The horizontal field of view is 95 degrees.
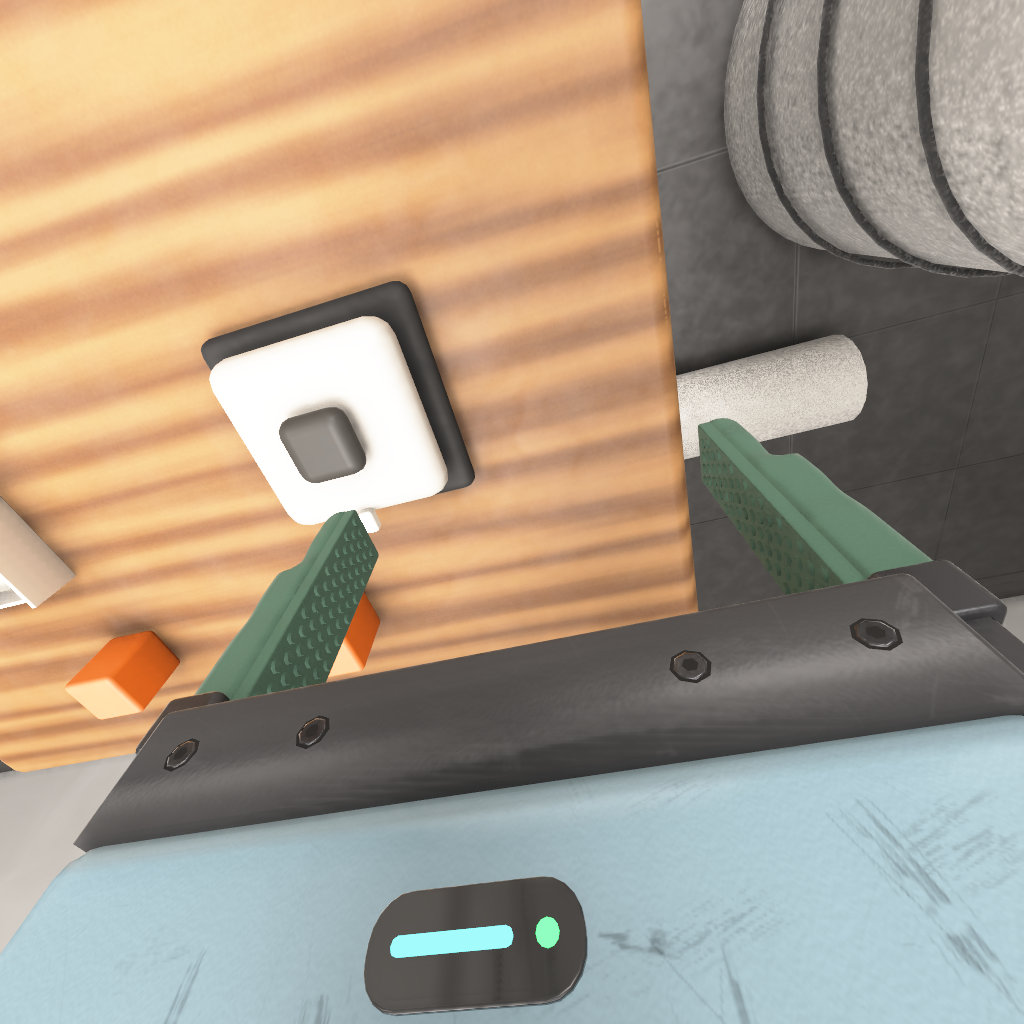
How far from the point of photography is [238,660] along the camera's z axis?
102 millimetres

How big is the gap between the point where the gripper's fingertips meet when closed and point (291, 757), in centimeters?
10.4

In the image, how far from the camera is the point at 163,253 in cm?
23.6

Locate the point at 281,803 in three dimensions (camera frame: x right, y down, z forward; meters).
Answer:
(-0.028, 0.035, 0.056)

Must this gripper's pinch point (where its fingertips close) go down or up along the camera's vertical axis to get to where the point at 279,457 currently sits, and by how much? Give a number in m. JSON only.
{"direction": "up", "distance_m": 0.023}

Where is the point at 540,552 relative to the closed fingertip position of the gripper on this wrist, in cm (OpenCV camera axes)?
(1.6, 3.4, 17.7)

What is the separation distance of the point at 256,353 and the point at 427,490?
0.11 metres

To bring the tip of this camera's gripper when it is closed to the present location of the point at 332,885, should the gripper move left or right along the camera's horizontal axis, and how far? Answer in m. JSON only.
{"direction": "left", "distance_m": 0.022}

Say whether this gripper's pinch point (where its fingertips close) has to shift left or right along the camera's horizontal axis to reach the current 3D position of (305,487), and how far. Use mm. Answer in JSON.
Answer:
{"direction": "left", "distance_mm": 118}

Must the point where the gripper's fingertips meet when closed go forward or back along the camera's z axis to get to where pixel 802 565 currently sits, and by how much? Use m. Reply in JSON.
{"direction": "back", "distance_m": 0.062}

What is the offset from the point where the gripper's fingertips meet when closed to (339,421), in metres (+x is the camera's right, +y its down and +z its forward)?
(-0.087, -0.038, 0.073)

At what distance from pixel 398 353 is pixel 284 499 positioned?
4.22 inches

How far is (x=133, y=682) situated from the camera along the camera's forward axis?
348 millimetres

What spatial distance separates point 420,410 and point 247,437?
0.09 metres

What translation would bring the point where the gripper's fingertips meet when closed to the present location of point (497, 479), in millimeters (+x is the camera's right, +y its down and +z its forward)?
(-13, -15, 148)

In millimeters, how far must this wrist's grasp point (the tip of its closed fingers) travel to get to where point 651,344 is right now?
153

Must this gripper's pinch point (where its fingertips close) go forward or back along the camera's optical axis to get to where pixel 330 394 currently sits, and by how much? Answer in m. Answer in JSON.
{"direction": "forward", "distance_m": 0.080}

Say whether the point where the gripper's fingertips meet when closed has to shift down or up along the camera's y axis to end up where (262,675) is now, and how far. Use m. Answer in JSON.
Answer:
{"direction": "down", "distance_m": 0.040}

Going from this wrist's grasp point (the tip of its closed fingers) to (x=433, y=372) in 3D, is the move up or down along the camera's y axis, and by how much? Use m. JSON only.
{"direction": "up", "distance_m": 0.070}

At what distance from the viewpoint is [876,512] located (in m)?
1.24
